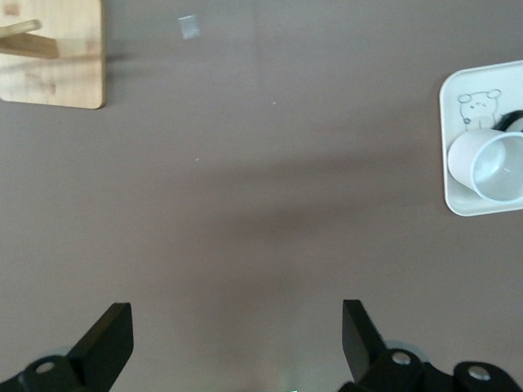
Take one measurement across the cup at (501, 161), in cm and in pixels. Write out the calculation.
Real span: about 10.0 cm
Opposite edges: (487, 129), (519, 200)
Apparent span = sqrt((519 - 487)^2 + (200 - 129)^2) = 78 px
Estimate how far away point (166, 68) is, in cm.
52.1
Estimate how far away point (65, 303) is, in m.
0.618
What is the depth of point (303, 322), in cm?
60.5
